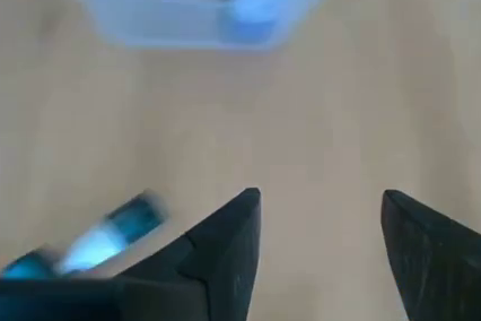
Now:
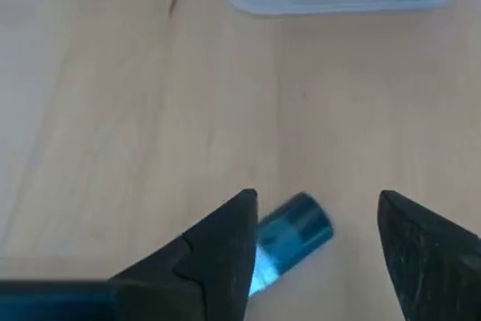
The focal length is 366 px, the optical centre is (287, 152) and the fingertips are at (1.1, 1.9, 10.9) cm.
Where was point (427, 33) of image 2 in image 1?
[255, 72]
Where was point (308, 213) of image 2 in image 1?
[143, 209]
